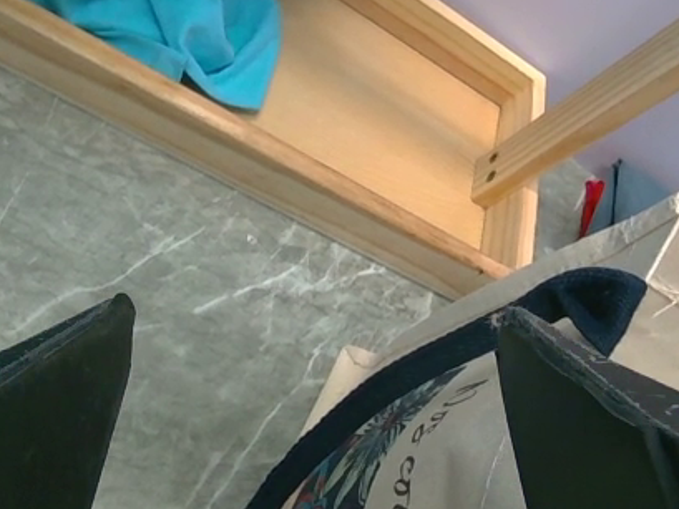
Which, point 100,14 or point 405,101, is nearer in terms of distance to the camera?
point 100,14

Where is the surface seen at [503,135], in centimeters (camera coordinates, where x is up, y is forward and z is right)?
(10.9, 58.9, 15.0)

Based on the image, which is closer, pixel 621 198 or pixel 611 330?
pixel 611 330

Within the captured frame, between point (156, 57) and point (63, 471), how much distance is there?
1.107ft

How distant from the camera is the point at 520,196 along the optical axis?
523mm

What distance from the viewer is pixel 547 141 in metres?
0.49

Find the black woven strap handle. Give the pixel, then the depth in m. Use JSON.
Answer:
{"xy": [565, 290], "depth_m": 0.206}

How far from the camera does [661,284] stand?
0.855 ft

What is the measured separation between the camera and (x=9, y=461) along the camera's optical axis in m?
0.10

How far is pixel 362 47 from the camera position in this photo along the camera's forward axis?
0.55m

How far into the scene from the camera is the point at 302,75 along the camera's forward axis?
50.7cm

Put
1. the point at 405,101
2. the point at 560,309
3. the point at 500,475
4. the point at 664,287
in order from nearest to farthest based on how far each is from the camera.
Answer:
the point at 500,475 < the point at 560,309 < the point at 664,287 < the point at 405,101

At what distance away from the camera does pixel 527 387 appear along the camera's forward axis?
12.5cm

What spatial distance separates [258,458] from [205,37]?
0.27 meters

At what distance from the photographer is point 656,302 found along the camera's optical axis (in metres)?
0.27

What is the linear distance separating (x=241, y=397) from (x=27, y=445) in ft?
0.99

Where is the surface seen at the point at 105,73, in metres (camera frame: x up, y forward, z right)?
(0.106, 0.375, -0.136)
